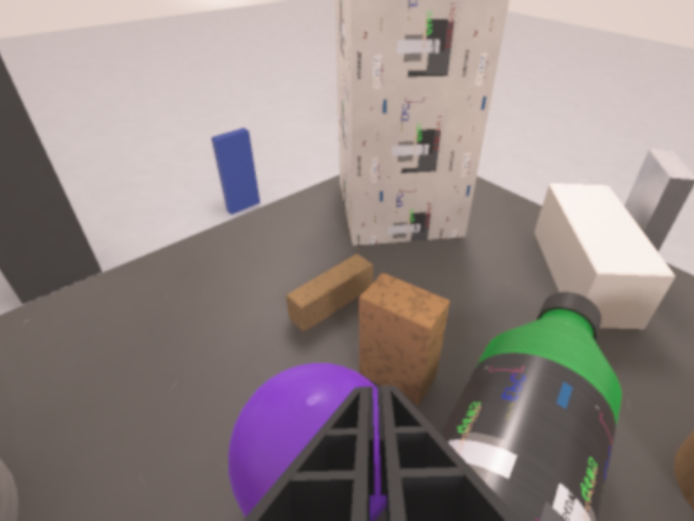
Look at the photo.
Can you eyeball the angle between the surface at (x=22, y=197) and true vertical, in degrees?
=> 0
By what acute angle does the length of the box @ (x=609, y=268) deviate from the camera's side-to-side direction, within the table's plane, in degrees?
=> 86
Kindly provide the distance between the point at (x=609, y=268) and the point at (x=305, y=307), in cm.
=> 17.2
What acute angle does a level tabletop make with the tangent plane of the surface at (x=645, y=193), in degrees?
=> 90
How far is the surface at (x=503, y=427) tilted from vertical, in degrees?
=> 73
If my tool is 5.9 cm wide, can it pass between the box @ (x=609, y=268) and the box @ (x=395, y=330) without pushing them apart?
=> Yes
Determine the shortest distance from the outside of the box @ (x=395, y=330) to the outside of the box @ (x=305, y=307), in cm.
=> 4.0
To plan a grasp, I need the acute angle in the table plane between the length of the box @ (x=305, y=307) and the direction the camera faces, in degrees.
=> 49
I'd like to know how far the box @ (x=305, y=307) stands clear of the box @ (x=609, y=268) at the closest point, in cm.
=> 12.4
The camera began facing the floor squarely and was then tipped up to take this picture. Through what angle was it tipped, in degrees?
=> 51
